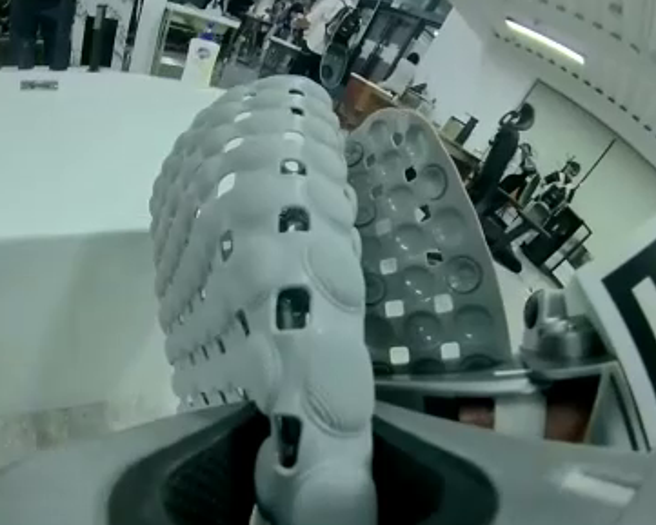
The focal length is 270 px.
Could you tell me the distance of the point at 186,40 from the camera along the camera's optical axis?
2.270 m

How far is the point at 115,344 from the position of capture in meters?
0.415

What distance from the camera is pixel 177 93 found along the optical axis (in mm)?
683

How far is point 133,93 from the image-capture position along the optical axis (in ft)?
1.905

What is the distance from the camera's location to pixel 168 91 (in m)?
0.665

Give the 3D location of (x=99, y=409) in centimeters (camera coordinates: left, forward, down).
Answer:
(55.8, 49.3, 36.6)

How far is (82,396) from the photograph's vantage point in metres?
0.459

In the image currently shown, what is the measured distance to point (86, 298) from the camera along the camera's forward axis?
0.320 meters

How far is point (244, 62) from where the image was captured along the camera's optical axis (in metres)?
3.311

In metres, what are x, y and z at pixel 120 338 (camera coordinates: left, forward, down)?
(0.379, 0.414, 0.141)

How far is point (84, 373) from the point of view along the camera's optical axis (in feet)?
1.367

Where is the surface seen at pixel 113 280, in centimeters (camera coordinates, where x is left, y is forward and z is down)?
(31.0, 33.1, 2.5)
